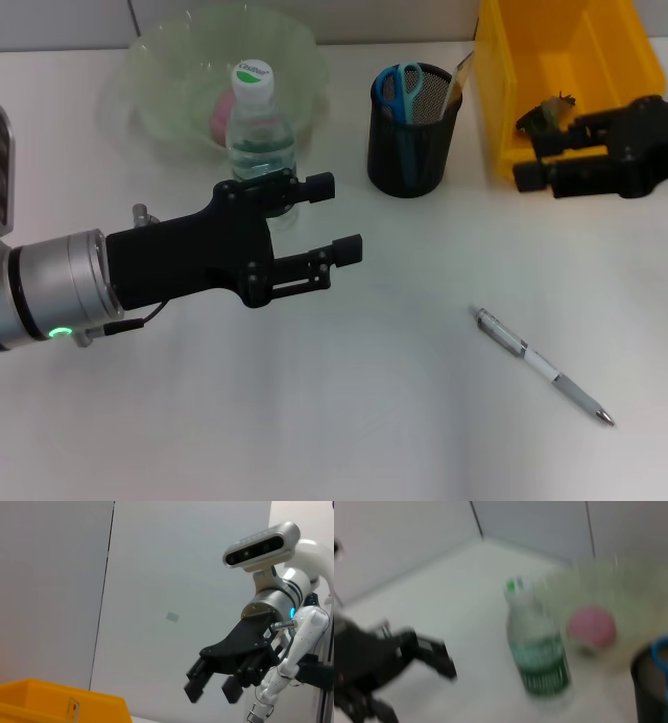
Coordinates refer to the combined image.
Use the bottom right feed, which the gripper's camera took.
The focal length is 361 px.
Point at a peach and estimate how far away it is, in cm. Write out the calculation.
Position in the image: (590, 625)
Endpoints: (572, 616), (615, 637)
Span in pixels = √((615 - 572)² + (637 - 616)²) = 48 px
True span ≈ 6.3 cm
Distance = focal length × true span / span in pixels = 361 × 6.3 / 48 = 47.4 cm
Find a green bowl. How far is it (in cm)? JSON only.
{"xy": [619, 588], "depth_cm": 57.2}
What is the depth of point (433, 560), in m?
0.91
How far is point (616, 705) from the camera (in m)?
0.42
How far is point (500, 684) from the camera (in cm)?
49.5
